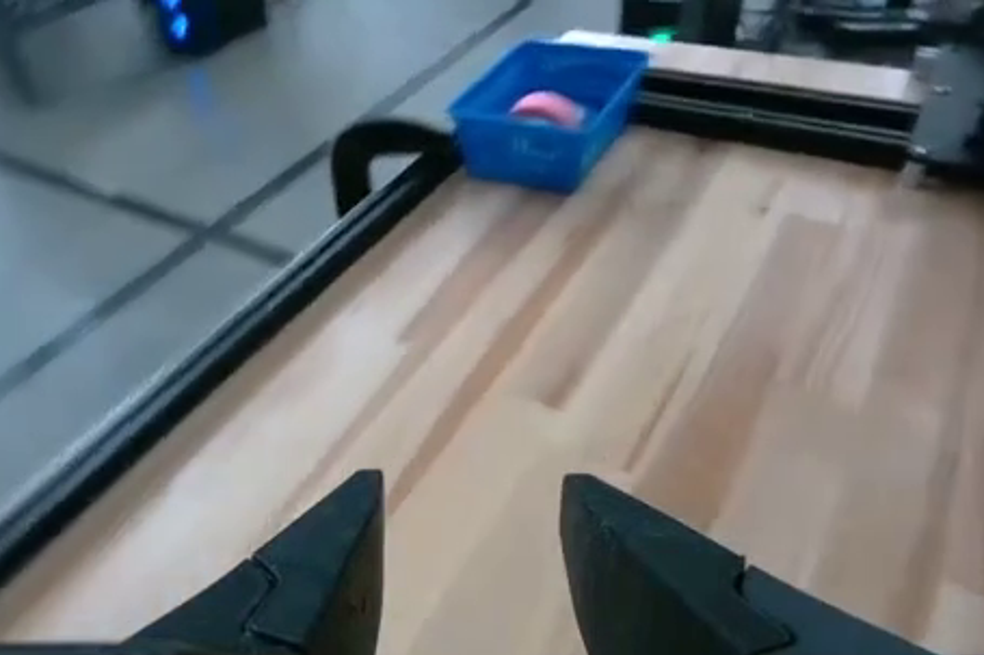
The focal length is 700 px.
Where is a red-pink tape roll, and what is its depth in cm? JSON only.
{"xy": [548, 107], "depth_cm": 51.6}
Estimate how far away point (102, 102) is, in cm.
305.5
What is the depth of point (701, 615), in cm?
6.5
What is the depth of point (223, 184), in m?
2.443
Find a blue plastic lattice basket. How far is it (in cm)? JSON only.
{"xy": [539, 154], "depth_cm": 52.1}
